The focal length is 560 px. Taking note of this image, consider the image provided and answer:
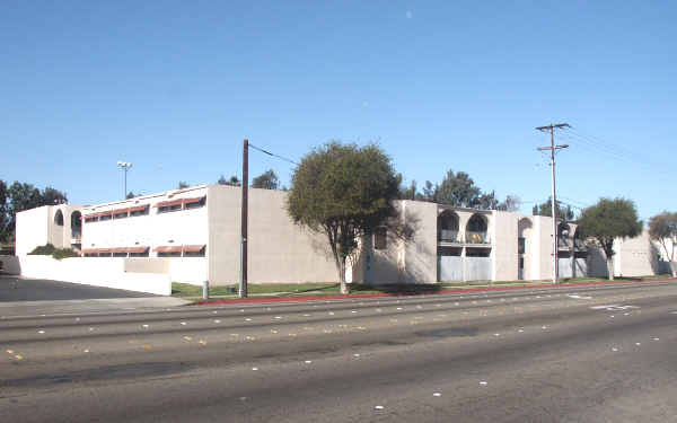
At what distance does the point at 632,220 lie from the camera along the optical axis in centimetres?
5788

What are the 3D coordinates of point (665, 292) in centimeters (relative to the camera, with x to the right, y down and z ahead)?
(2053, 511, 3538)

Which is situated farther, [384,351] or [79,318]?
[79,318]

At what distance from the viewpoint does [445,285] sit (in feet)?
139

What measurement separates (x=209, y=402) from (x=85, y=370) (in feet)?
10.7

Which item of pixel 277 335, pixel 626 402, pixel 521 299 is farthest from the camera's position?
pixel 521 299

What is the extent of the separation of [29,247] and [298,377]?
66268mm

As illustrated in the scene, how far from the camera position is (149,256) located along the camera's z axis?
142 feet

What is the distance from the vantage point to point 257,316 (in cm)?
1956

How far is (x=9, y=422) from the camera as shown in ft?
22.0

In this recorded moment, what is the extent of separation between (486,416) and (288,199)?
28.8 metres

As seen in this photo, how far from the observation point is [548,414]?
24.9ft

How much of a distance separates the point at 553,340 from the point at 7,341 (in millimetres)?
13175

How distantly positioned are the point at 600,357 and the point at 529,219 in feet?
153

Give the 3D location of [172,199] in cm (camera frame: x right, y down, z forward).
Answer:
(-1199, -89, 4056)

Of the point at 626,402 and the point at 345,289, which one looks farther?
the point at 345,289

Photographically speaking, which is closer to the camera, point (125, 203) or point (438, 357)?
point (438, 357)

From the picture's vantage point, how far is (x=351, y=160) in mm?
31453

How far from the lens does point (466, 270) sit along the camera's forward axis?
49.3m

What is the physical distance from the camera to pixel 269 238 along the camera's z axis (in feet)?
126

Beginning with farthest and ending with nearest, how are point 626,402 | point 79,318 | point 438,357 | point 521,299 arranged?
point 521,299 → point 79,318 → point 438,357 → point 626,402

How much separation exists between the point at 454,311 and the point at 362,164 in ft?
39.9

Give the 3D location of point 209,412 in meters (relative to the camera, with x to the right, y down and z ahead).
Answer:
(-1.67, 2.60, 7.27)
